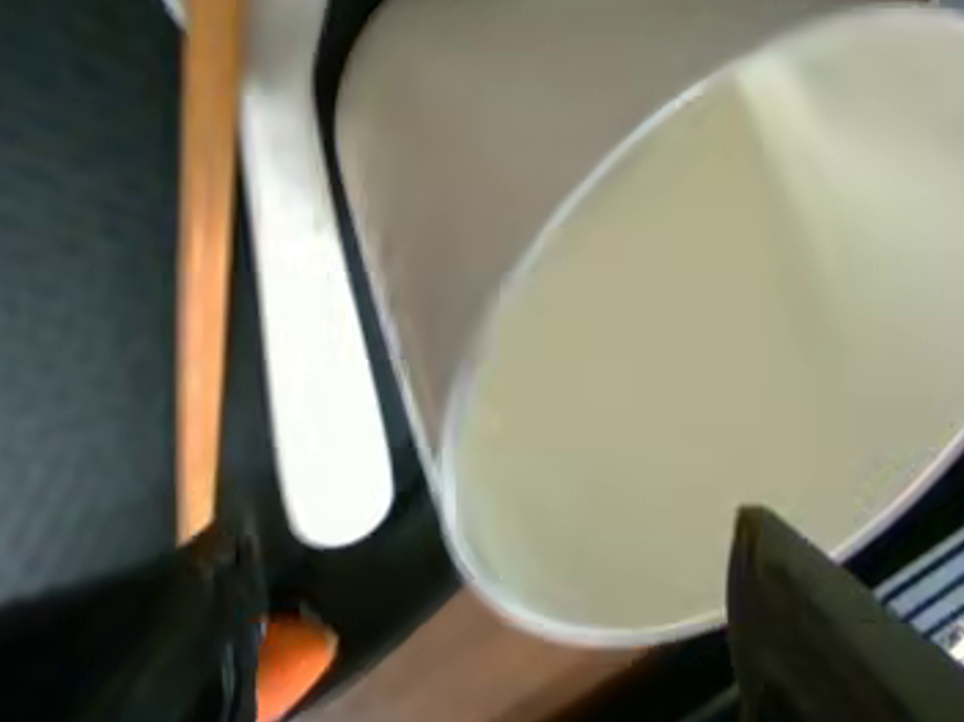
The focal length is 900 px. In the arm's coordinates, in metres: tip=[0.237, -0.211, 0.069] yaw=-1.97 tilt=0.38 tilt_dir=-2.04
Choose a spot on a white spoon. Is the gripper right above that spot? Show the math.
White spoon: at (295, 157)
Spot straight below the gripper: (492, 557)
Offset right in the image: about -0.007 m
Offset up in the image: about 0.019 m
Image right, in the arm's axes = (cos(yaw), sin(yaw)) = (cos(-1.97), sin(-1.97)) = (-0.389, -0.921)
Image up, in the arm's axes = (-sin(yaw), cos(yaw)) = (0.921, -0.389)
Move = offset right * image right + offset up * image up = -0.007 * (-0.389, -0.921) + 0.019 * (0.921, -0.389) = (0.020, -0.001) m
Target = tip + move = (0.237, -0.211) + (0.020, -0.001) = (0.257, -0.212) m
Length of the move = sqrt(0.020^2 + (-0.001)^2) = 0.02002 m
Lined up (within 0.02 m)? 0.02002 >= 0.02, so no
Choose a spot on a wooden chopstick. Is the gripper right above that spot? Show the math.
Wooden chopstick: at (207, 157)
Spot straight below the gripper: (492, 557)
Offset right in the image: about -0.020 m
Offset up in the image: about 0.022 m
Image right, in the arm's axes = (cos(yaw), sin(yaw)) = (cos(-1.97), sin(-1.97)) = (-0.389, -0.921)
Image up, in the arm's axes = (-sin(yaw), cos(yaw)) = (0.921, -0.389)
Move = offset right * image right + offset up * image up = -0.020 * (-0.389, -0.921) + 0.022 * (0.921, -0.389) = (0.028, 0.010) m
Target = tip + move = (0.237, -0.211) + (0.028, 0.010) = (0.265, -0.201) m
Length of the move = sqrt(0.028^2 + 0.010^2) = 0.030 m
Lined up (within 0.02 m)? 0.030 >= 0.02, so no
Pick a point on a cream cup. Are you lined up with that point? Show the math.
Cream cup: at (723, 295)
Spot straight below the gripper: (492, 557)
Offset right in the image: about 0.047 m
Offset up in the image: about 0.006 m
Image right, in the arm's axes = (cos(yaw), sin(yaw)) = (cos(-1.97), sin(-1.97)) = (-0.389, -0.921)
Image up, in the arm's axes = (-sin(yaw), cos(yaw)) = (0.921, -0.389)
Move = offset right * image right + offset up * image up = 0.047 * (-0.389, -0.921) + 0.006 * (0.921, -0.389) = (-0.013, -0.046) m
Target = tip + move = (0.237, -0.211) + (-0.013, -0.046) = (0.224, -0.257) m
Length of the move = sqrt((-0.013)^2 + (-0.046)^2) = 0.048 m
Lined up (within 0.02 m)? 0.048 >= 0.02, so no
